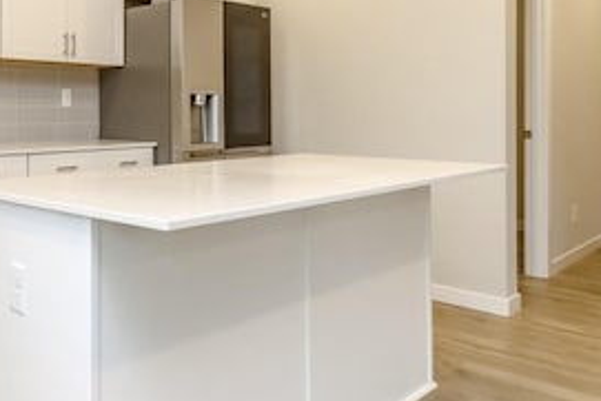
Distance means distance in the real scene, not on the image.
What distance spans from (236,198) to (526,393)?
182 centimetres

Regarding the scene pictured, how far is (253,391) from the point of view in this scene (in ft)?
6.49

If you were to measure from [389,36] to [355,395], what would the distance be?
7.79 ft

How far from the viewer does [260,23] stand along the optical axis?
437 centimetres

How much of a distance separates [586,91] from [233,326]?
447 centimetres

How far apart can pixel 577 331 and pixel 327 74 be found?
6.33ft

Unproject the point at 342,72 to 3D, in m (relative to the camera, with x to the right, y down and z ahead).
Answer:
(0.24, -0.81, 4.36)

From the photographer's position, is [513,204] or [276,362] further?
[513,204]

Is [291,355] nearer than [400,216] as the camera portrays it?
Yes

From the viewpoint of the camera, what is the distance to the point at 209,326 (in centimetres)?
181

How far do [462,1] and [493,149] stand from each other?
32.4 inches

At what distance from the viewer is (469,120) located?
3.94 metres

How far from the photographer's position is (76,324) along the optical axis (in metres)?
1.48

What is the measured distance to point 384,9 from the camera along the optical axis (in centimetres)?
415

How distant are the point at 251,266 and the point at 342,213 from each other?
0.49 m

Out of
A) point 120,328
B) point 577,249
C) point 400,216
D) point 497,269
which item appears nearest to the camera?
point 120,328

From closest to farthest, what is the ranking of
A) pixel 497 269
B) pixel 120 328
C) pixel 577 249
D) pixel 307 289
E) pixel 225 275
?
pixel 120 328 < pixel 225 275 < pixel 307 289 < pixel 497 269 < pixel 577 249

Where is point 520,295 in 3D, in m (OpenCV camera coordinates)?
(1.19, 0.51, 4.30)

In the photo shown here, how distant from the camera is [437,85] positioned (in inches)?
158

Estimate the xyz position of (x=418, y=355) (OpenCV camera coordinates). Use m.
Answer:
(0.42, 0.58, 2.85)

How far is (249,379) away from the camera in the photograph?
196 centimetres

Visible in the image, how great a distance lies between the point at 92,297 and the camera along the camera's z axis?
1.44m

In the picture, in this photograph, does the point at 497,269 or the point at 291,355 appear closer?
the point at 291,355
